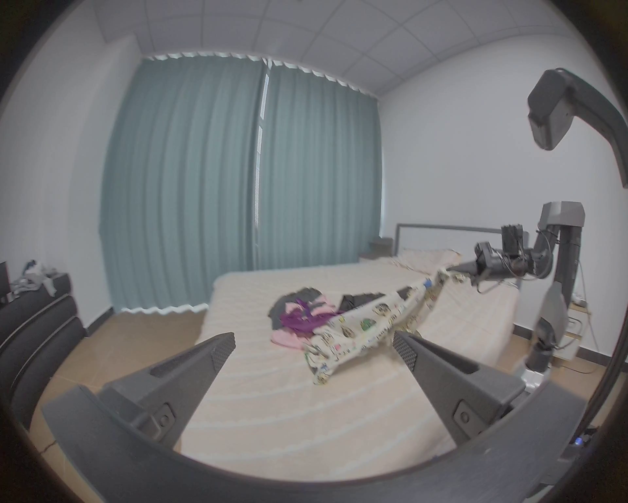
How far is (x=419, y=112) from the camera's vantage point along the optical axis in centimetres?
147.9

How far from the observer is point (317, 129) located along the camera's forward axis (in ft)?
5.55

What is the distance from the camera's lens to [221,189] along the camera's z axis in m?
1.40

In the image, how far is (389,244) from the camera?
6.914 ft

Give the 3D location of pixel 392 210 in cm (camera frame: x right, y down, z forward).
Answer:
(105.4, -55.5, 211.1)

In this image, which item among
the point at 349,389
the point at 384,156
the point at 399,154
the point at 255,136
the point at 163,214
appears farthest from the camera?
the point at 384,156

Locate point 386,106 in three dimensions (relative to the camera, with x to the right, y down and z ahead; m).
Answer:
(1.089, -2.155, 1.913)

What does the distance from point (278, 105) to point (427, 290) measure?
2107 millimetres

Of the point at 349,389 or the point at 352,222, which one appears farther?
the point at 352,222

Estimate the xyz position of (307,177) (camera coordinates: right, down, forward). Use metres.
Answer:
(-0.058, -0.797, 1.743)

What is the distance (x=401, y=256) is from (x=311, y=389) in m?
1.69

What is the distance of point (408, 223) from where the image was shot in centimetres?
188.0

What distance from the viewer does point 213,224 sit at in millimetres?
1422

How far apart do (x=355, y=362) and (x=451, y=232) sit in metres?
1.63

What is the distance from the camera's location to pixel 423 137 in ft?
4.99

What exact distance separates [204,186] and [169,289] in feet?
3.44

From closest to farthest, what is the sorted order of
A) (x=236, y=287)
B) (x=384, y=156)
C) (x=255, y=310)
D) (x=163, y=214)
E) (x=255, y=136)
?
(x=255, y=310), (x=236, y=287), (x=163, y=214), (x=255, y=136), (x=384, y=156)

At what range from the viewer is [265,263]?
1.68 metres

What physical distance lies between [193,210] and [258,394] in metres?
1.56

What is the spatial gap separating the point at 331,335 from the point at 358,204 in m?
1.90

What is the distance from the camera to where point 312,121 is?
165.5 centimetres

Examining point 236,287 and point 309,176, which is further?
point 309,176

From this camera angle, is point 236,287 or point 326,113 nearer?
point 236,287
